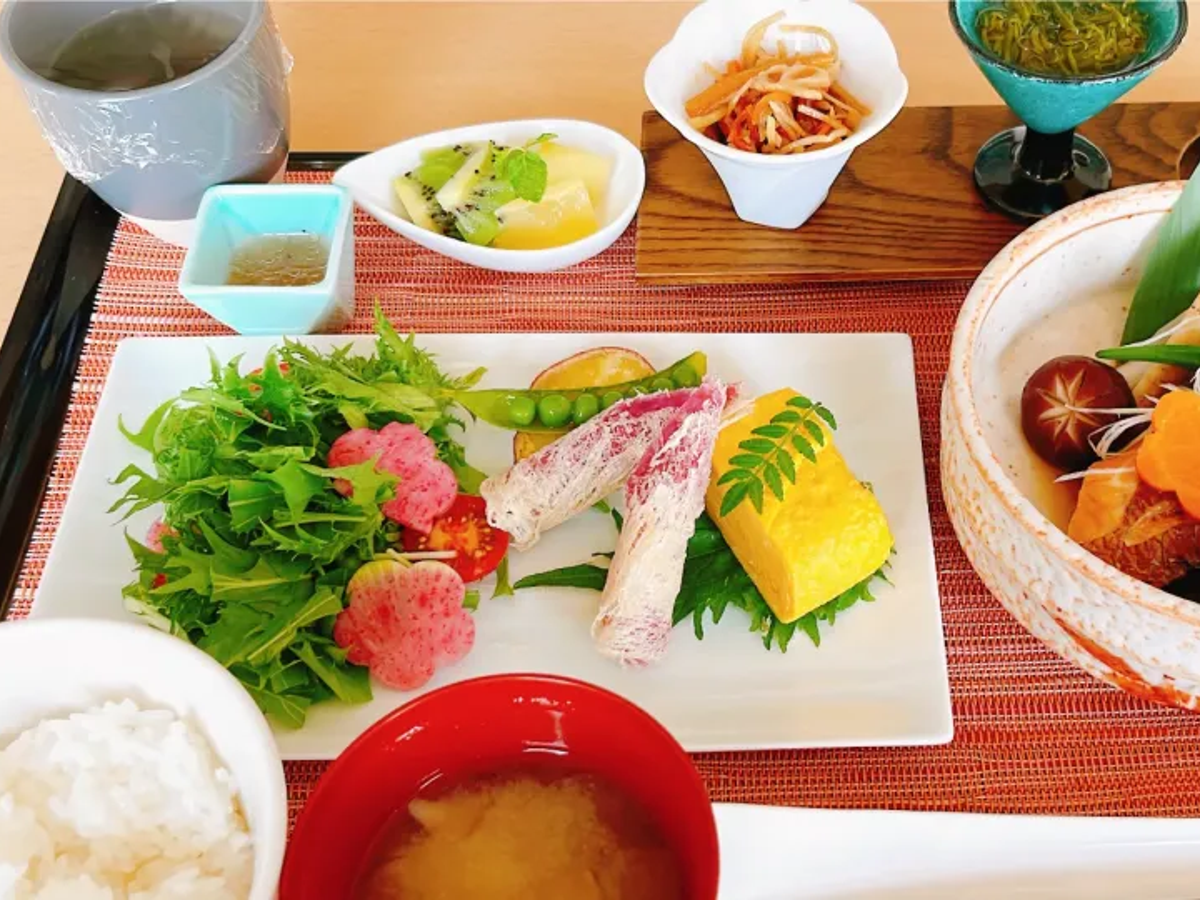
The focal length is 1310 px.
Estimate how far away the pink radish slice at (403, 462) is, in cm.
39.3
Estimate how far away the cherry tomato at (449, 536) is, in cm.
39.2
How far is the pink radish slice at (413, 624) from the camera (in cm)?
37.0
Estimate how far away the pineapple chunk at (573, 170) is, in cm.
47.8
